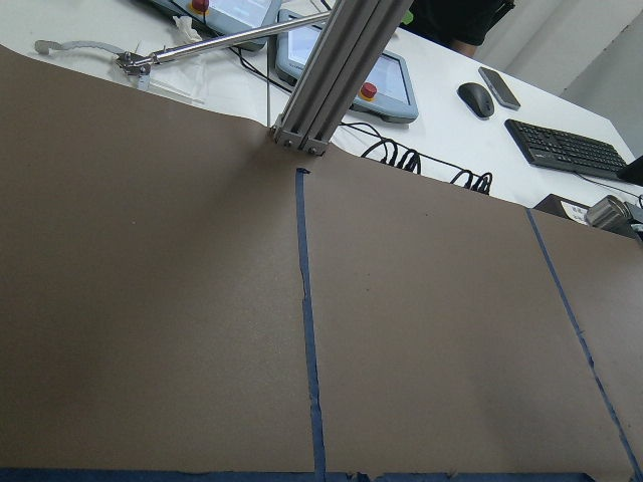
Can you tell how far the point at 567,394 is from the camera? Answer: roughly 547 millimeters
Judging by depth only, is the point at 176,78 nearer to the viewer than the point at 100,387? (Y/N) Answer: N
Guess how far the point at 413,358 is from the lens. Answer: roughly 477 millimeters
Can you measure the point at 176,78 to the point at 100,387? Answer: roughly 513 millimeters
